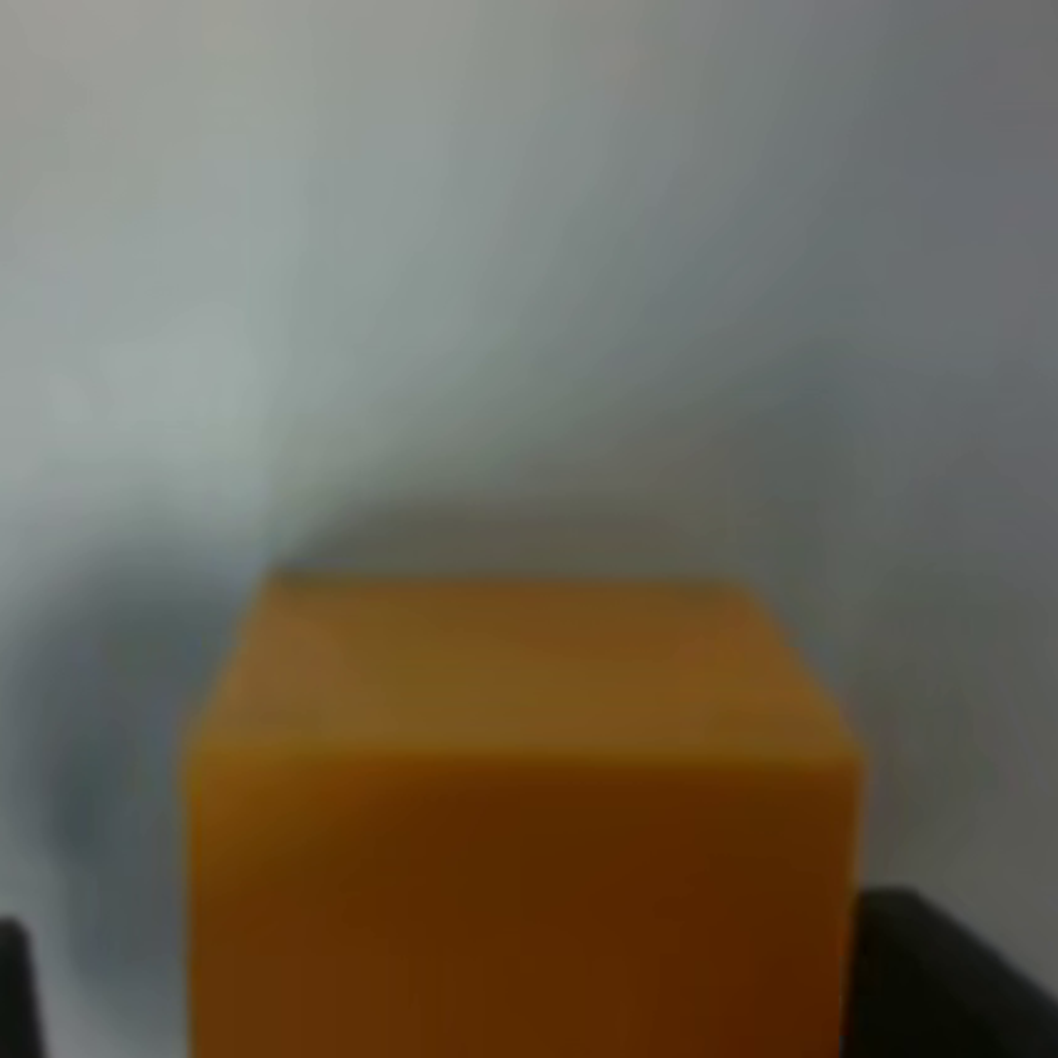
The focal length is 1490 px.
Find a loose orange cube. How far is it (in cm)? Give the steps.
Position in the image: (521, 845)
Endpoints: (190, 884), (852, 884)
Size in pixels = 852 − 190 = 662 px
Physical size ≈ 4.2 cm
Depth = focal length × physical size / size in pixels = 1490 × 4.2 / 662 = 9.5 cm
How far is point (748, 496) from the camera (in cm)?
13.2
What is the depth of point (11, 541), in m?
0.135
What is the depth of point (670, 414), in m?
0.131
